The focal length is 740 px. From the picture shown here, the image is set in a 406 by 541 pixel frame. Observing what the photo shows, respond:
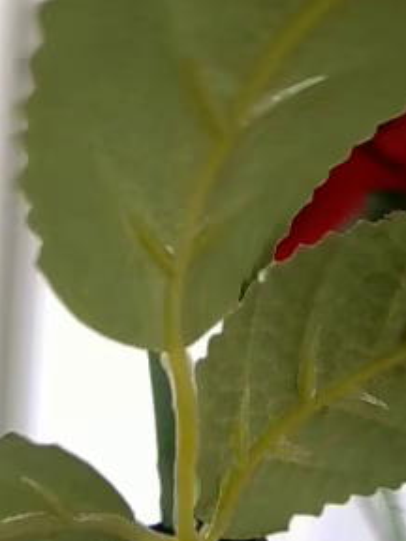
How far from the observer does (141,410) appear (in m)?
0.31

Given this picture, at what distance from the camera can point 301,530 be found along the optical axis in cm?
34.8

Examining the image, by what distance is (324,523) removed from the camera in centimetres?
35.0

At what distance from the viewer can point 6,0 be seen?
0.25 m

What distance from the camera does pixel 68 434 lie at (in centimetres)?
30.1

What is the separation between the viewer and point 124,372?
11.93 inches
